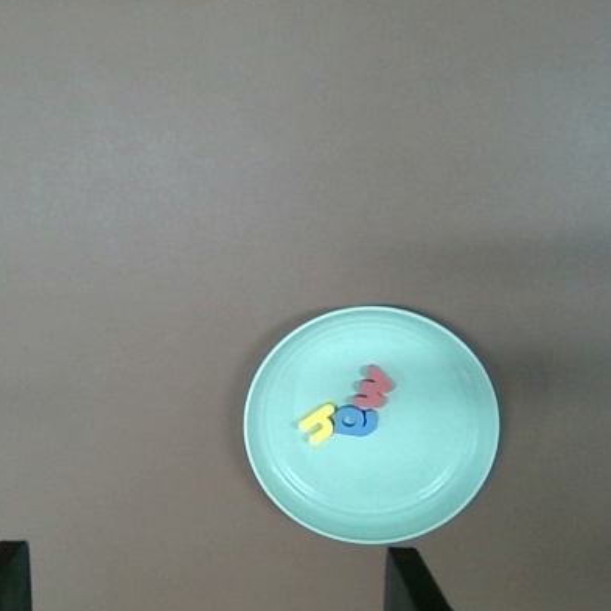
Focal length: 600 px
Estimate the left/right move needed to align the gripper with the blue plate at pixel 389,482. Measure in inches. A rough figure will do.
For the blue plate at pixel 389,482: 5 inches to the right.
Estimate how much forward motion is left before the fingertips draw even with the blue plate at pixel 389,482. Measure in inches. A rough figure will do.
Roughly 13 inches ahead of the tips.
